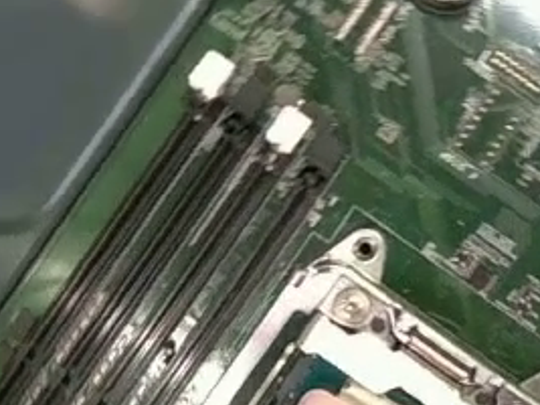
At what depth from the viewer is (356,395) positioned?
0.182 m

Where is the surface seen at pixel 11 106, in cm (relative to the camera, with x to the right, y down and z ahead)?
(-4.4, -1.6, 14.2)

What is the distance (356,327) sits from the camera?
183 millimetres

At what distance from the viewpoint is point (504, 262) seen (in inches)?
7.29

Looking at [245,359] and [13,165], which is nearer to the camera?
[13,165]

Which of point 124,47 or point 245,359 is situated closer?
point 124,47

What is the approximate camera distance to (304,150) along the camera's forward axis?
0.180 meters

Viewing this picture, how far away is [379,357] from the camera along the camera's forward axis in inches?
7.17

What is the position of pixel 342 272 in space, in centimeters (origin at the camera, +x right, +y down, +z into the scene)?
(1.7, 1.6, 18.5)

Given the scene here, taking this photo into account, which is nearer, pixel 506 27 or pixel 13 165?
pixel 13 165

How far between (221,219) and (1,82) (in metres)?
0.068

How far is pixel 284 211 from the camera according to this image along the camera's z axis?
0.615 feet

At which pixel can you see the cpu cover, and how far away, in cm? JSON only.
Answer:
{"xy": [403, 339], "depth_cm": 18.3}

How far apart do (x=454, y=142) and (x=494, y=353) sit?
0.166 ft

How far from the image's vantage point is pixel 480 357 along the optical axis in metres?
0.183

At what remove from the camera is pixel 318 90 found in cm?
19.0

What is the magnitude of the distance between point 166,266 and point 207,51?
2.02 inches

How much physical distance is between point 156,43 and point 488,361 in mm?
106
